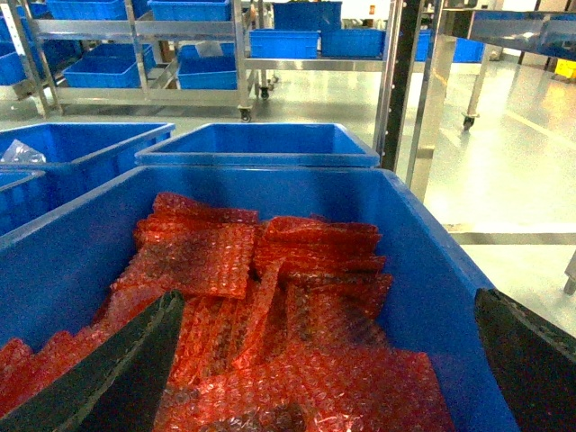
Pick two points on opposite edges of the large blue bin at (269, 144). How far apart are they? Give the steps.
True size ≈ 34.7 cm
Edges: (159, 143), (366, 145)
Size in the image = sqrt((366 - 159)^2 + (145 - 143)^2) = 207 px
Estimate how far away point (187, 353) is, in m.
0.275
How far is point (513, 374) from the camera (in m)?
0.086
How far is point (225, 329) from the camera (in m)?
0.313
